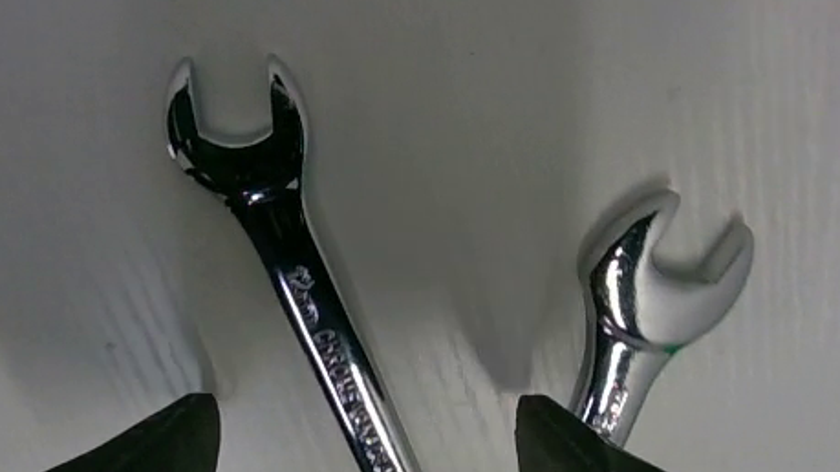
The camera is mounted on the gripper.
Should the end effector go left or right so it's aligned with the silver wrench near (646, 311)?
Right
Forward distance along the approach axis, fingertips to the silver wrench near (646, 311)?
Around 15mm
